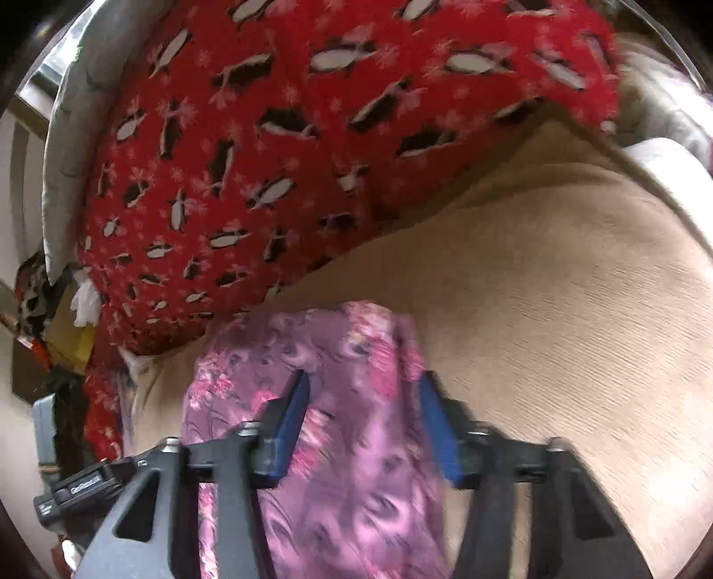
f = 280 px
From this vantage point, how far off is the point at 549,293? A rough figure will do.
Estimated at 0.11 meters.
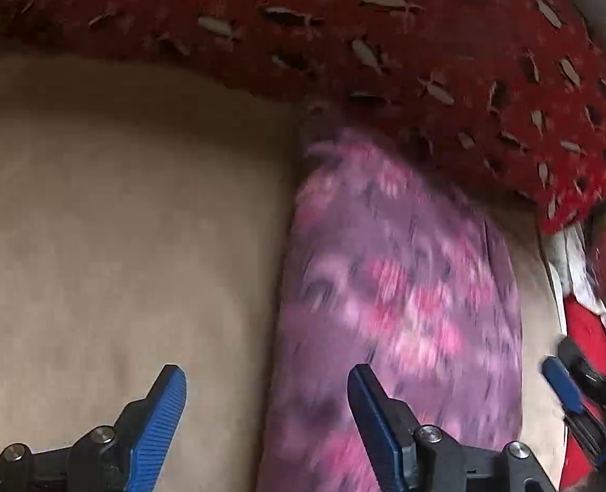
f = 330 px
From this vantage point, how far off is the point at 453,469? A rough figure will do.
Estimated at 0.06 meters.
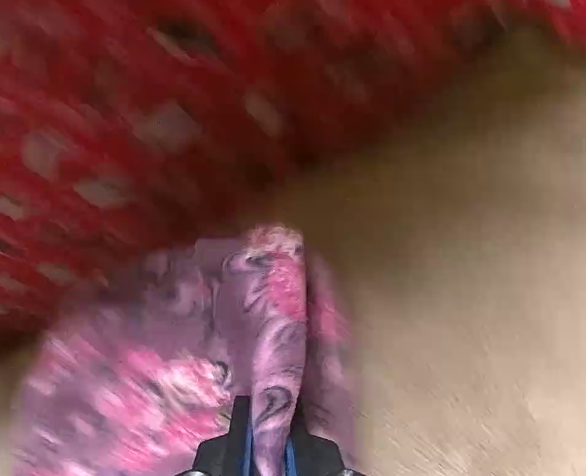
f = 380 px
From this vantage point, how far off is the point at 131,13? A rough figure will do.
Estimated at 0.18 meters.
